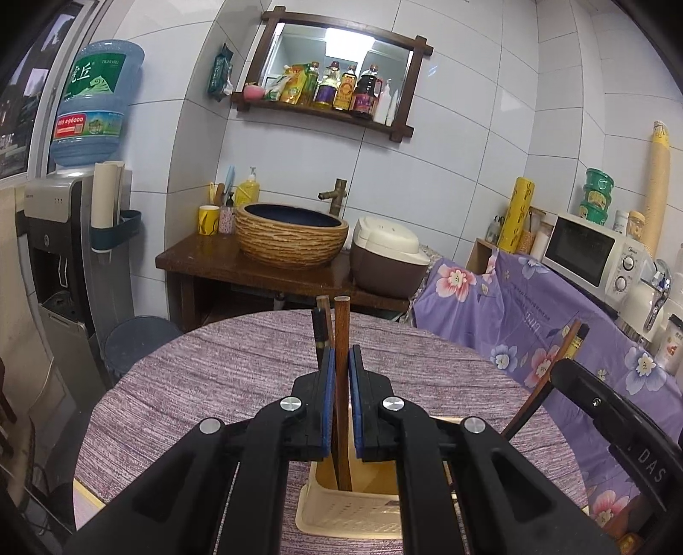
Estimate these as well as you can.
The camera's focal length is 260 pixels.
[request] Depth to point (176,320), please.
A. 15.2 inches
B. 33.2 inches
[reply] B.
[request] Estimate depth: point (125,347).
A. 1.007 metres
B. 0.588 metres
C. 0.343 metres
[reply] B.
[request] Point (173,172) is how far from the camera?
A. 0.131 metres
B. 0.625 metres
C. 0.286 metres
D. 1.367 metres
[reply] B.
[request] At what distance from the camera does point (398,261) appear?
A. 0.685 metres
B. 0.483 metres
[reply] A.
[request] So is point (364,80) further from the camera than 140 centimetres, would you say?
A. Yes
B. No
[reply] B.
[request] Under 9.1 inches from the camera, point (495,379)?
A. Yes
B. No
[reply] B.
